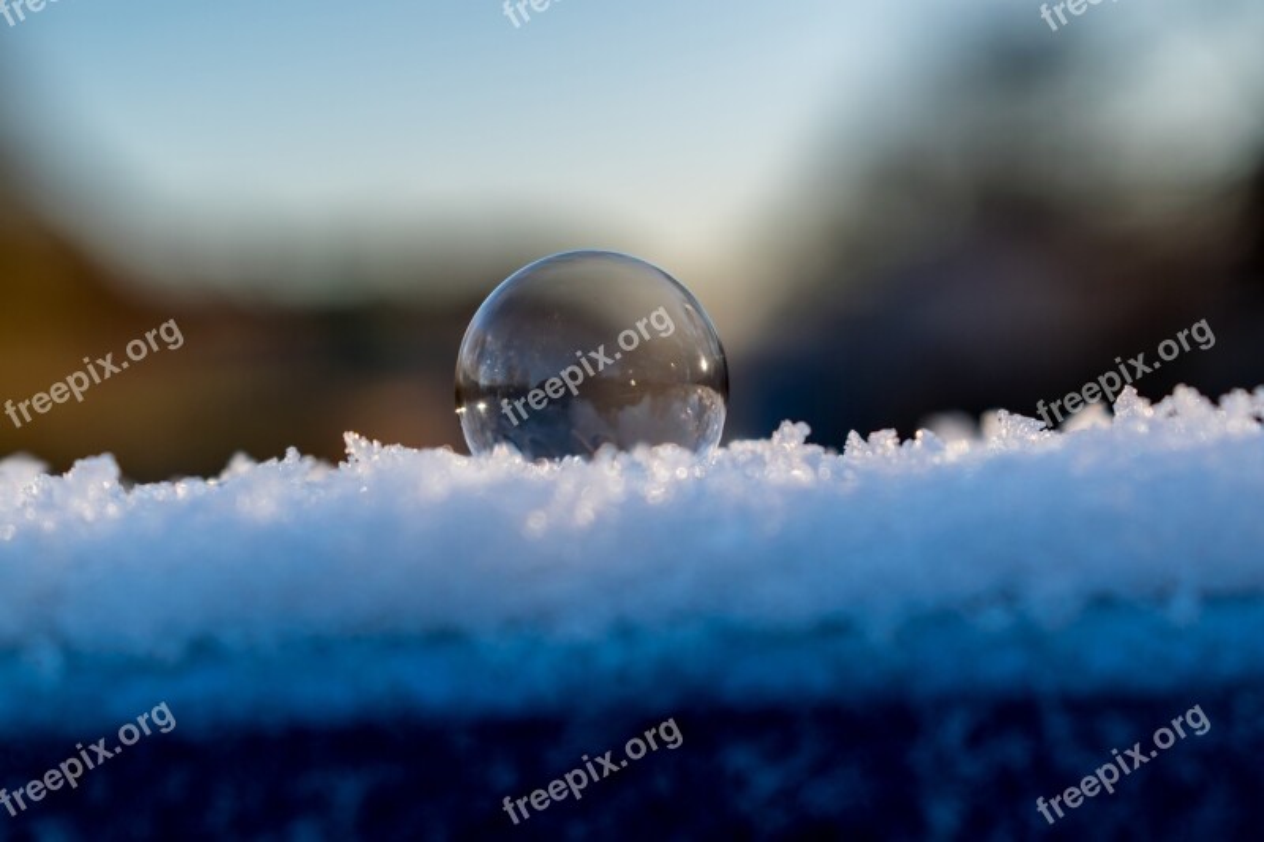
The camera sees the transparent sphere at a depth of 27 cm.
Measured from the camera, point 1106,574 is 16 cm away.
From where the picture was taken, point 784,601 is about 16 cm away.
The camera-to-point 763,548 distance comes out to 17 cm.
